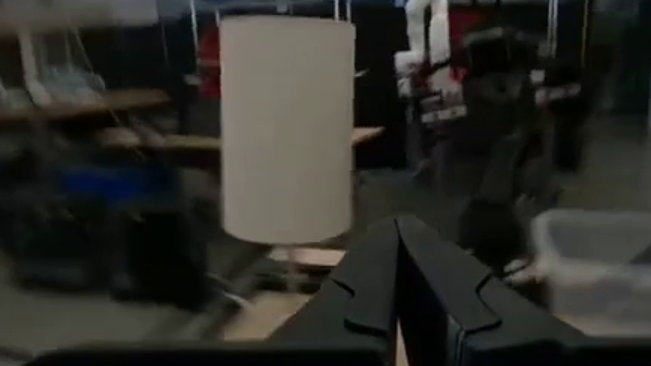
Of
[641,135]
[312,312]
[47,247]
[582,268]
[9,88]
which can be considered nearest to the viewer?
[312,312]

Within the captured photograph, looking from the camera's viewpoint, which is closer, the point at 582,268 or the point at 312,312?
the point at 312,312

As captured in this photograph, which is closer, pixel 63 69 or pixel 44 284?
pixel 44 284

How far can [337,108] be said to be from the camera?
0.546 meters

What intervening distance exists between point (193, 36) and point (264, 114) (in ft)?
12.218

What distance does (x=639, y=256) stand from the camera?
0.630 meters

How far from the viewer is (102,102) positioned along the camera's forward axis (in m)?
3.638

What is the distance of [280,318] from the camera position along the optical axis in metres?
0.661

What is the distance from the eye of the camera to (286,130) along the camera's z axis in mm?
525

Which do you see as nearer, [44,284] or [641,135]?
[44,284]

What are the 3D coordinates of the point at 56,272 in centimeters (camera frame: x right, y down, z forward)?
(-151.5, 50.3, 281.5)

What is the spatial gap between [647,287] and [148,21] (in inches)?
163.18

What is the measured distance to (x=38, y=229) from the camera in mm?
2788

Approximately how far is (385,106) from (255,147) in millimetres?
3280

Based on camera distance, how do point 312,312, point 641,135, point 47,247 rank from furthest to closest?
point 641,135 > point 47,247 > point 312,312

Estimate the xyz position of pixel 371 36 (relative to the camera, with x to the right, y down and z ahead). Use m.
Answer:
(0.357, -1.124, 3.647)

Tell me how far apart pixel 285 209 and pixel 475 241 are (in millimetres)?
301

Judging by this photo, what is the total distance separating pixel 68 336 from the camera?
7.709ft

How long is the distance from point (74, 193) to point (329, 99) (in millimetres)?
2733

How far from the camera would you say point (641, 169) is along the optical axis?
3511mm

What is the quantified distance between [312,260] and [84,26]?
397.1 centimetres

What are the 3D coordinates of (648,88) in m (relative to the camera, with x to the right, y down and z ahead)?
(2.680, -0.779, 3.833)

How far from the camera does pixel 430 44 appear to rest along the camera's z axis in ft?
8.768
